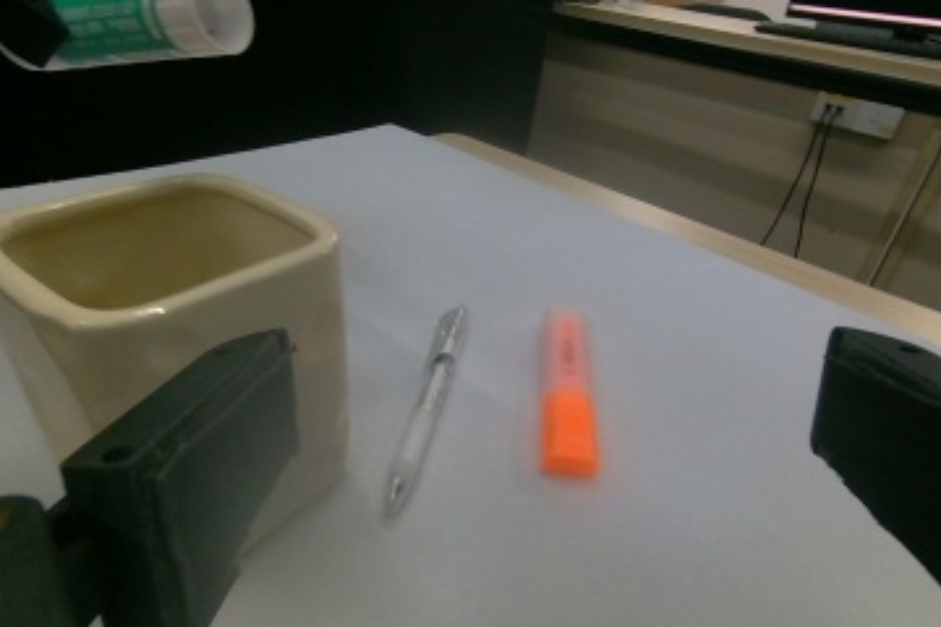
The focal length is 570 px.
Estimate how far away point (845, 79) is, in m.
1.010
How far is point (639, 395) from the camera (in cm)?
29.5
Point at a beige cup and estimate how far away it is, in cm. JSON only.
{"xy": [129, 275], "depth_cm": 19.9}
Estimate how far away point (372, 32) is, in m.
0.951
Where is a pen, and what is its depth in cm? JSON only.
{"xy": [406, 466], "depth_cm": 23.0}
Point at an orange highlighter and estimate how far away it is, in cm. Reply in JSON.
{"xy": [571, 455], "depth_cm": 23.9}
